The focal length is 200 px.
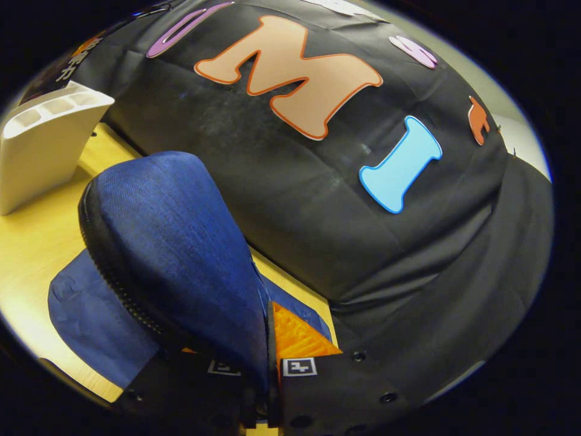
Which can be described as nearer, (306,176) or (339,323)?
(306,176)

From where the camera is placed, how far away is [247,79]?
0.311 metres

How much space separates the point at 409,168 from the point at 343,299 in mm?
493

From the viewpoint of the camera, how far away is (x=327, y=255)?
504 mm

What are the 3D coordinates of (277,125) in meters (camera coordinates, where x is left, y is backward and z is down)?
(0.022, -0.371, -0.225)

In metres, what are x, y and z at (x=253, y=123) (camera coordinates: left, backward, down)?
(0.073, -0.366, -0.232)

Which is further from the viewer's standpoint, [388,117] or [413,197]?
[413,197]

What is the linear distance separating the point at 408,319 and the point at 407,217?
50.2 cm

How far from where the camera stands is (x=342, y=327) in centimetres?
65.3

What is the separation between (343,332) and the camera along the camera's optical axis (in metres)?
0.666

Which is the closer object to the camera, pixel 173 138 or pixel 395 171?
pixel 173 138

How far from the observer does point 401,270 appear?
1.786ft

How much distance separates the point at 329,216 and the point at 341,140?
0.204 m

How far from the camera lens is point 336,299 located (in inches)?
22.88

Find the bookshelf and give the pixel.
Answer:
(41,145)

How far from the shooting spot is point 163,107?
328 millimetres

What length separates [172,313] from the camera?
5.5 cm

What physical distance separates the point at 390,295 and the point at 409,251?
214 mm
